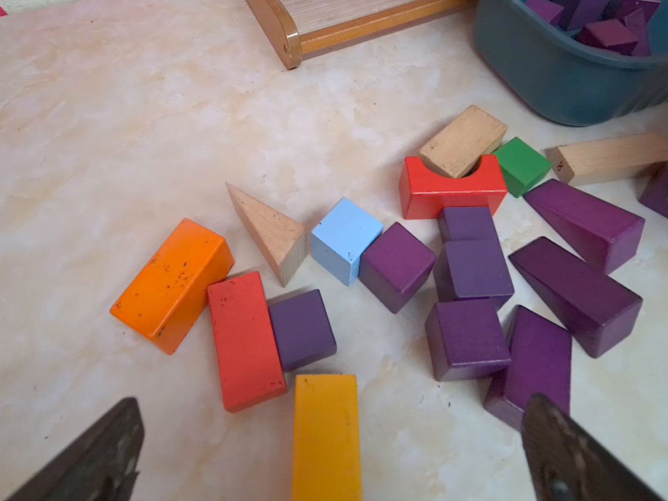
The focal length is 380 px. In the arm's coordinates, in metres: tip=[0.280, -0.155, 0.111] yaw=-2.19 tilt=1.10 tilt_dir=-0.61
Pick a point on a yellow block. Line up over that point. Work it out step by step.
Yellow block: pixel (328, 499)
Where the gripper would land: (331, 446)
Gap right in the image ~ -0.001 m
Gap up in the image ~ -0.017 m
Image right, in the arm's axes = (cos(yaw), sin(yaw)) = (cos(-2.19), sin(-2.19)) = (-0.580, -0.814)
Image up, in the arm's axes = (-sin(yaw), cos(yaw)) = (0.814, -0.580)
Move = gap right * image right + gap up * image up = -0.001 * (-0.580, -0.814) + (-0.017) * (0.814, -0.580) = (-0.013, 0.011) m
New position = tip + move = (0.280, -0.155) + (-0.013, 0.011) = (0.267, -0.144) m
Distance to move = sqrt((-0.013)**2 + 0.011**2) = 0.017 m
Lined up to begin with (within 0.02 m)? 0.017 < 0.02, so yes
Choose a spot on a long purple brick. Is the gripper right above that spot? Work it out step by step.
Long purple brick: pixel (596, 308)
Where the gripper would land: (331, 446)
Gap right in the image ~ 0.136 m
Gap up in the image ~ 0.056 m
Image right, in the arm's axes = (cos(yaw), sin(yaw)) = (cos(-2.19), sin(-2.19)) = (-0.580, -0.814)
Image up, in the arm's axes = (-sin(yaw), cos(yaw)) = (0.814, -0.580)
Move = gap right * image right + gap up * image up = 0.136 * (-0.580, -0.814) + 0.056 * (0.814, -0.580) = (-0.033, -0.143) m
New position = tip + move = (0.280, -0.155) + (-0.033, -0.143) = (0.247, -0.298) m
Distance to move = sqrt((-0.033)**2 + (-0.143)**2) = 0.147 m
Lined up (within 0.02 m)? 0.147 >= 0.02, so no
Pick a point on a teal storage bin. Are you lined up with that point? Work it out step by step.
Teal storage bin: pixel (581, 85)
Where the gripper would land: (331, 446)
Gap right in the image ~ 0.169 m
Gap up in the image ~ 0.192 m
Image right, in the arm's axes = (cos(yaw), sin(yaw)) = (cos(-2.19), sin(-2.19)) = (-0.580, -0.814)
Image up, in the arm's axes = (-sin(yaw), cos(yaw)) = (0.814, -0.580)
Move = gap right * image right + gap up * image up = 0.169 * (-0.580, -0.814) + 0.192 * (0.814, -0.580) = (0.058, -0.249) m
New position = tip + move = (0.280, -0.155) + (0.058, -0.249) = (0.338, -0.404) m
Distance to move = sqrt(0.058**2 + (-0.249)**2) = 0.256 m
Lined up (within 0.02 m)? 0.256 >= 0.02, so no
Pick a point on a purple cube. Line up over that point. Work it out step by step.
Purple cube: pixel (540, 343)
Where the gripper would land: (331, 446)
Gap right in the image ~ 0.105 m
Gap up in the image ~ 0.042 m
Image right, in the arm's axes = (cos(yaw), sin(yaw)) = (cos(-2.19), sin(-2.19)) = (-0.580, -0.814)
Image up, in the arm's axes = (-sin(yaw), cos(yaw)) = (0.814, -0.580)
Move = gap right * image right + gap up * image up = 0.105 * (-0.580, -0.814) + 0.042 * (0.814, -0.580) = (-0.027, -0.110) m
New position = tip + move = (0.280, -0.155) + (-0.027, -0.110) = (0.253, -0.265) m
Distance to move = sqrt((-0.027)**2 + (-0.110)**2) = 0.113 m
Lined up to begin with (within 0.02 m)? 0.113 >= 0.02, so no
